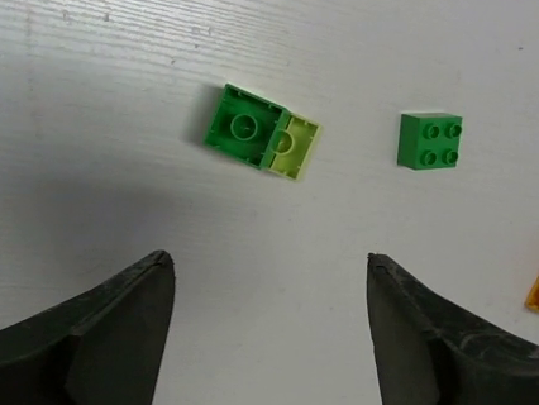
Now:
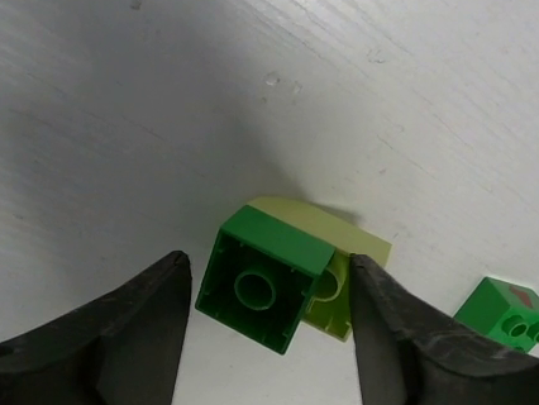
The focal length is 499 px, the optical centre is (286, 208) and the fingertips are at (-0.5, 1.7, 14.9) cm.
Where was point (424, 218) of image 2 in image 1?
[333, 86]
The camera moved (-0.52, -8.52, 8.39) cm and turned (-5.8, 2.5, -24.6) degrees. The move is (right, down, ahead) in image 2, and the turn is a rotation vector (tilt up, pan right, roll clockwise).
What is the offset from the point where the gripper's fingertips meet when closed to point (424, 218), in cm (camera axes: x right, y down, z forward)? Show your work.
Same point in image 1: (333, 86)
Lens distortion: small
Without the rotation = (333, 86) rotated by (5.8, -2.5, 24.6) degrees = (371, 60)
Shift in y = 60 - 218 = -158 px
Pixels from centre = 60 - 208 = -148 px
Depth = (focal length * move down - pixels from centre * move ahead) / shift = (499 * (-8.52) - (-148) * 8.39) / (-158) = (-4251.48 - (-1241.72)) / (-158) = -3009.76 / (-158) = 19.0 cm
Right of the camera = (x - centre x) * depth / focal length = (424 - 286) * 19.0 / 499 = 5.3 cm
Down from the camera = (y - centre y) * depth / focal length = (218 - 208) * 19.0 / 499 = 0.4 cm
Offset = (right, down, depth) - fingertips = (5.3, 0.4, 19.0) - (-0.5, 1.7, 14.9) = (5.8, -1.3, 4.1) cm
Between the fingers? no
